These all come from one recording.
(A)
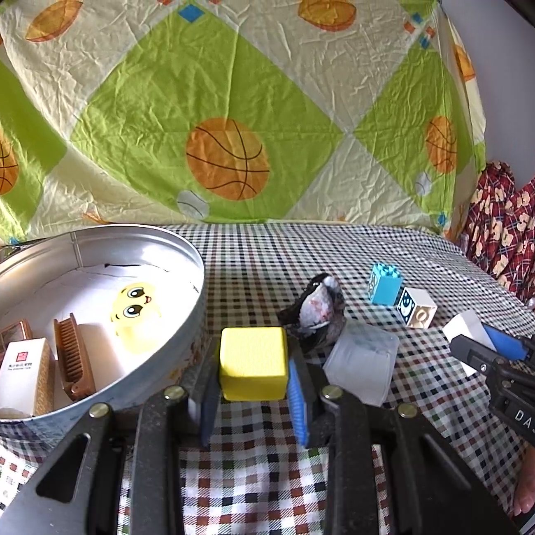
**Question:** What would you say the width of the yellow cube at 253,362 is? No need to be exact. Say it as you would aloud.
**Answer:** twenty-eight millimetres

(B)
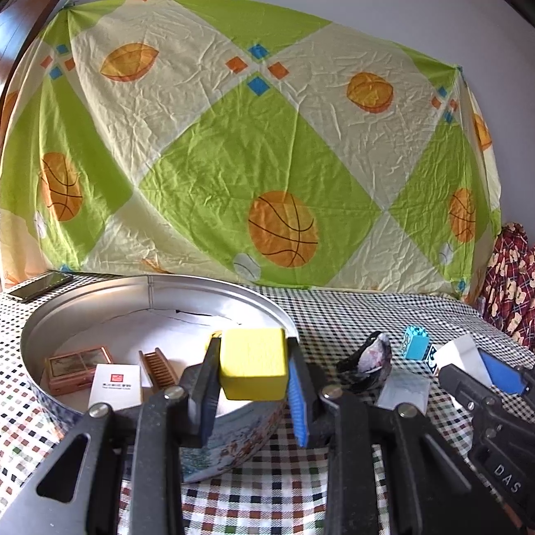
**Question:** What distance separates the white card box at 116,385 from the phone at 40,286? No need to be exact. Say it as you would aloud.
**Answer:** three hundred ninety-five millimetres

